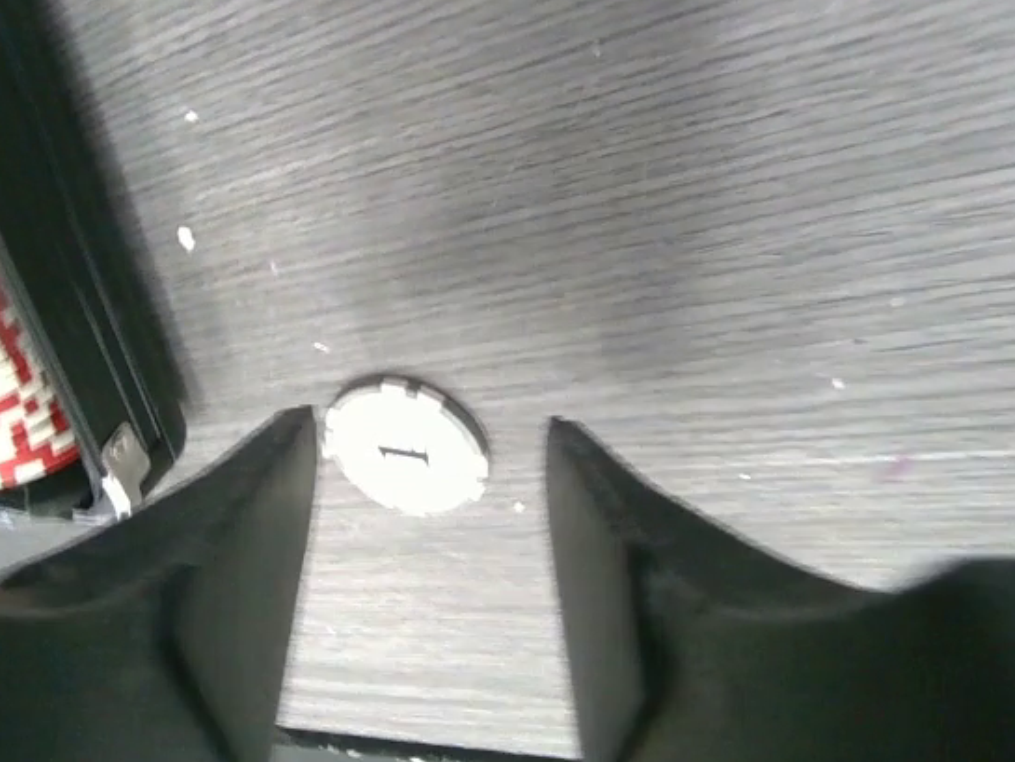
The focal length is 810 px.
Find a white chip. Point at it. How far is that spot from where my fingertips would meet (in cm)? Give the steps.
Where the fingertips would meet: at (425, 434), depth ≈ 14.9 cm
White chip: at (406, 446), depth ≈ 18.8 cm
Forward = object depth - fingertip depth = 18.8 - 14.9 = 3.9 cm
Right of the fingertips ≈ -0.5 cm
Down from the fingertips ≈ 0.7 cm
Straight-line distance = sqrt(forward^2 + right^2 + down^2) = sqrt(3.9^2 + (-0.5)^2 + 0.7^2) = 4.0 cm
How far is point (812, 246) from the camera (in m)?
0.133
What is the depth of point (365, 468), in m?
0.199
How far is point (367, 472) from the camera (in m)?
0.199
